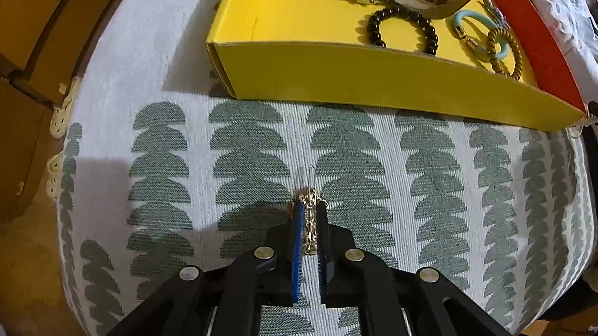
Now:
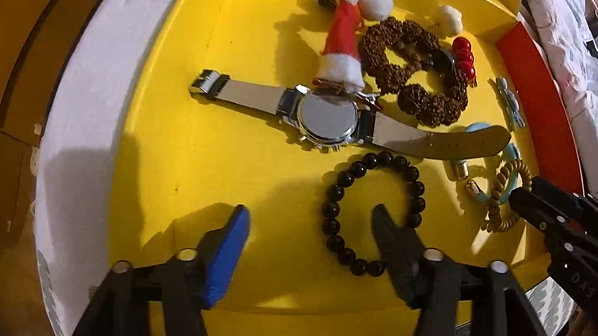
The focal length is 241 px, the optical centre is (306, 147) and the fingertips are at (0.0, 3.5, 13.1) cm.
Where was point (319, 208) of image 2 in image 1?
[364, 30]
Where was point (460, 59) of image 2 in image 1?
out of view
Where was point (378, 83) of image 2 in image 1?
out of view
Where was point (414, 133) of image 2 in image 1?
[422, 4]
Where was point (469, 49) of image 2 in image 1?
out of view
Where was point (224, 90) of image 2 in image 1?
out of view
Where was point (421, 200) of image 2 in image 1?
[434, 36]
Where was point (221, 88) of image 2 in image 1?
out of view
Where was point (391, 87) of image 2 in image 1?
out of view
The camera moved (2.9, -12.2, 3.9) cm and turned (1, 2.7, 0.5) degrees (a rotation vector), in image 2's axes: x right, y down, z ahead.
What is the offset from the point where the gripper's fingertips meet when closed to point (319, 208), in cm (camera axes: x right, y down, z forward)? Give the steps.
In image 1: (364, 30)
Lens distortion: too large to triangulate
Depth by eye: about 13.0 cm
Right of the camera = (x - centre x) * depth / focal length = (319 - 306) * 13.0 / 241 = 0.7 cm
Down from the camera = (y - centre y) * depth / focal length = (208 - 147) * 13.0 / 241 = 3.3 cm
Offset = (right, down, depth) - fingertips = (0.7, 3.3, 13.0) - (0.0, 3.5, 13.1) = (0.7, -0.2, -0.1) cm
Between the fingers? yes
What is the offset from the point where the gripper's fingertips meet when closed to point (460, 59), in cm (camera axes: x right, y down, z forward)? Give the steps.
In image 1: out of view, so can't triangulate
Depth by eye: about 16.6 cm
Right of the camera: about 13.3 cm
Down from the camera: about -7.6 cm
Offset = (right, down, depth) - fingertips = (13.3, -7.6, 16.6) - (0.0, 3.5, 13.1) = (13.3, -11.1, 3.5) cm
Between the fingers? no
